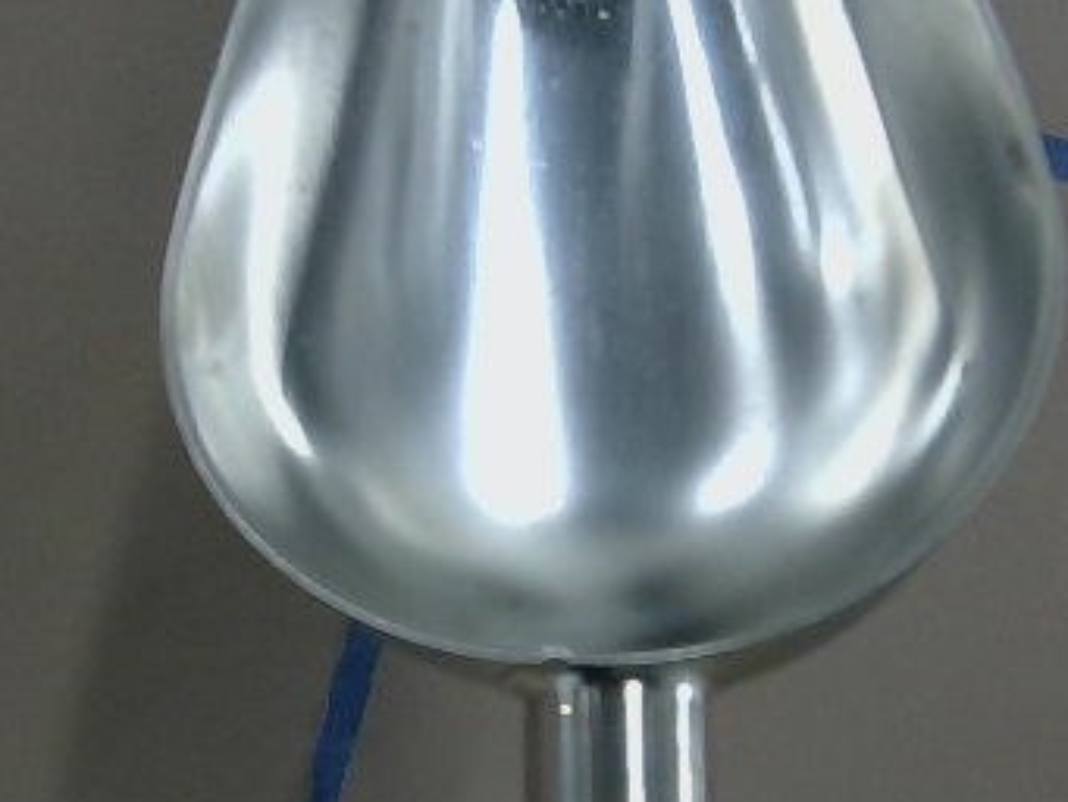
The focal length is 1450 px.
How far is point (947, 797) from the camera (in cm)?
36.3
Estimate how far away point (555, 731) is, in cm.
14.3
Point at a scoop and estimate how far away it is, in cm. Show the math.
Position in the image: (612, 264)
Endpoints: (198, 466), (1000, 466)
Size in pixels = 1000 − 198 = 802 px
Real size ≈ 9.6 cm
Distance from the camera = focal length × real size ÷ size in pixels = 1450 × 9.6 ÷ 802 = 17.4 cm
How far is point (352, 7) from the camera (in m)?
0.197
